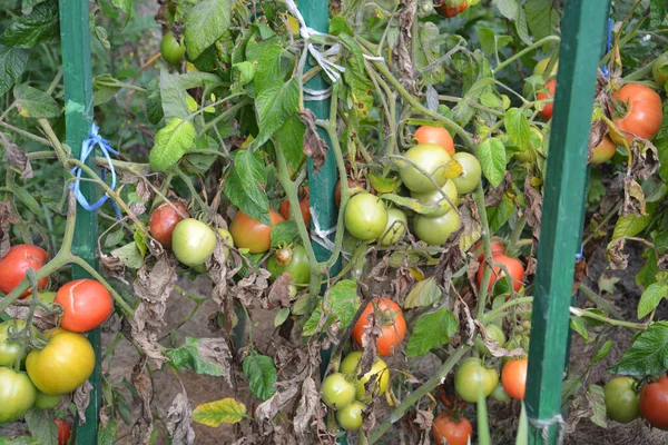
0.1 meters of clearance, enough for the unripe green tomato seen at column 426, row 165?
A. No B. Yes
Answer:
B.
Length of the blue plastic tie seen at column 82, row 158 (longest side)?
A. 0.1 meters B. 0.2 meters
Answer:
A.
Is the width of the green tomato seen at column 372, row 375 above 0.037 meters?
A. Yes B. No
Answer:
A.
